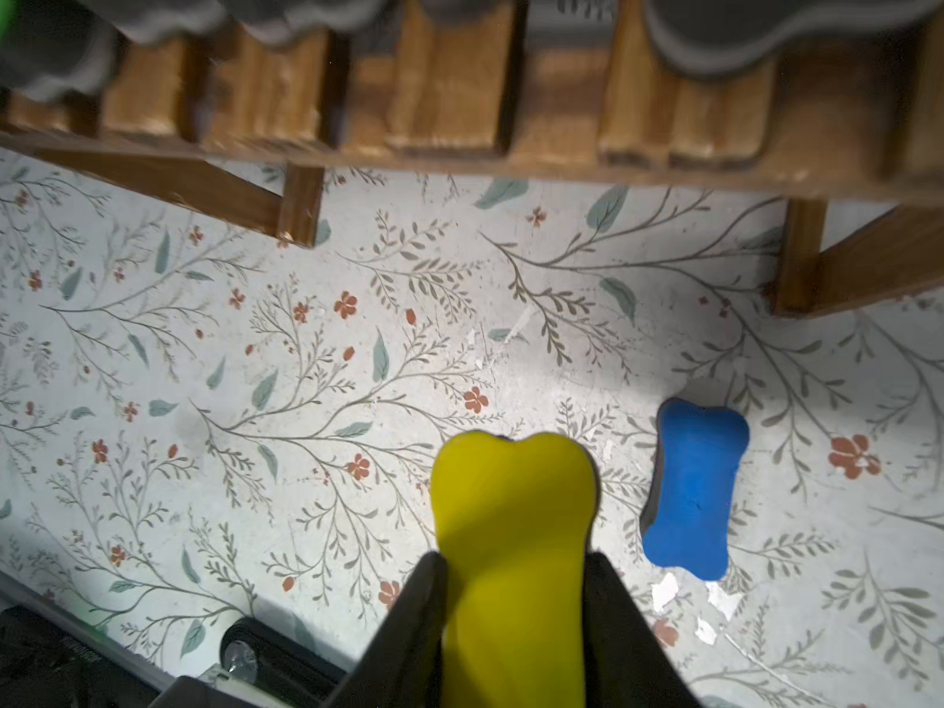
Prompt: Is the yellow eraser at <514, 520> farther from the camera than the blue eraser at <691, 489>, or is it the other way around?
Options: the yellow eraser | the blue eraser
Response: the blue eraser

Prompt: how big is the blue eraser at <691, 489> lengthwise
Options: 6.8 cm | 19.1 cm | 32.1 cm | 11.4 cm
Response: 6.8 cm

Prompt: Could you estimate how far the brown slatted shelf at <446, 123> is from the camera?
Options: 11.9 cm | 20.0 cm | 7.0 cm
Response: 7.0 cm

